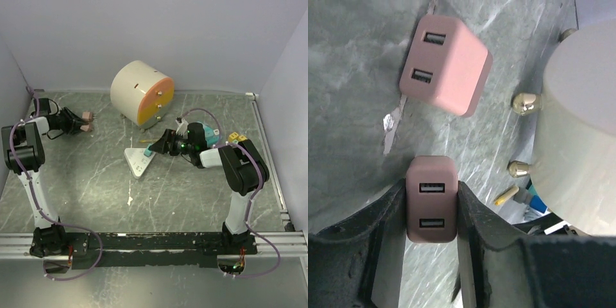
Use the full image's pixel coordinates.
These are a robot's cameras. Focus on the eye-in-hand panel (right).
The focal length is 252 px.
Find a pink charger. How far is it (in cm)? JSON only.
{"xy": [430, 208], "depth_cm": 13.5}
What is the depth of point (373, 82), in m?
0.12
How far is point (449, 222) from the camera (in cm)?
13.7
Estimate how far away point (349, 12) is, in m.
0.09
